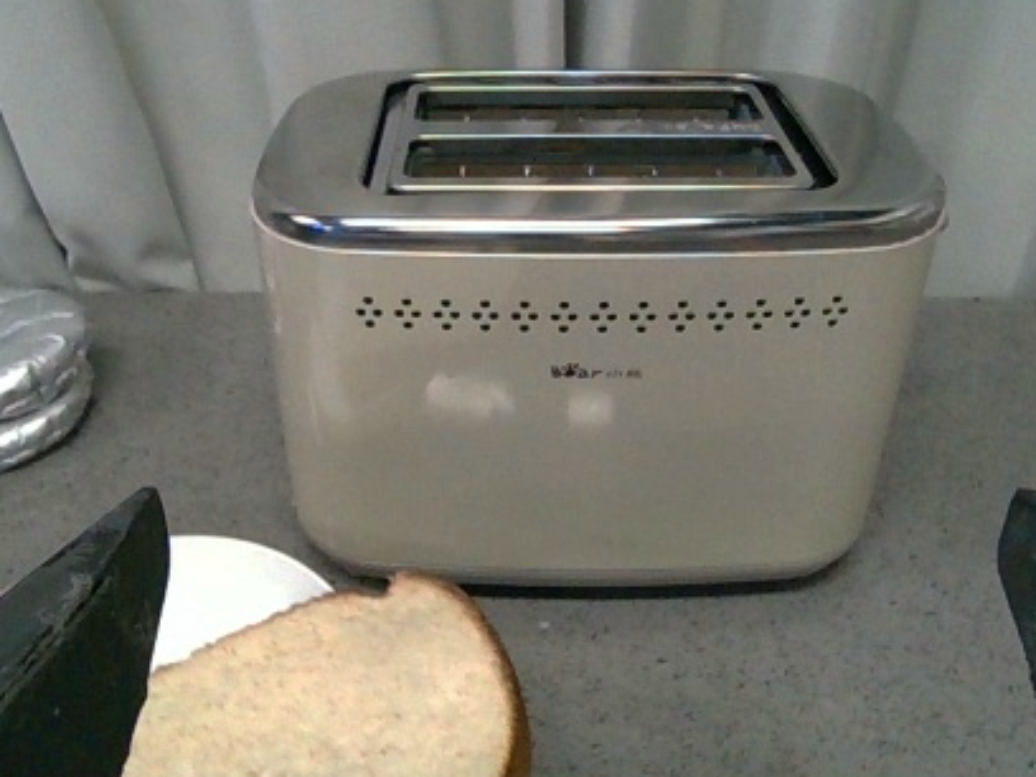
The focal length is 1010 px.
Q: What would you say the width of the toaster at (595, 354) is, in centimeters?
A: roughly 23.3 centimeters
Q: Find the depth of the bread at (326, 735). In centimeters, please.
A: roughly 28.7 centimeters
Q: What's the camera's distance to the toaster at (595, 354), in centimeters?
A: roughly 35.8 centimeters
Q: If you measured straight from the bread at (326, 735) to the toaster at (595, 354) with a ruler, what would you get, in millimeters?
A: roughly 152 millimeters
